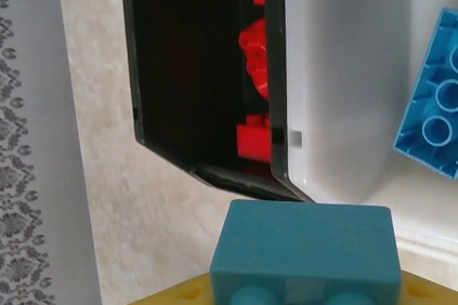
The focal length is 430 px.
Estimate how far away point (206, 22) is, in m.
0.262
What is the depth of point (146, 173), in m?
0.408
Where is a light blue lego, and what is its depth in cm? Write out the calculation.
Location: (305, 276)
Opposite edges: (214, 295), (398, 295)
Apparent size = 398 - 214 = 184 px
True size ~ 3.1 cm
Distance from the camera = focal length * true size / apparent size = 430 * 3.1 / 184 = 7.2 cm
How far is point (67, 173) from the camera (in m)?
0.569
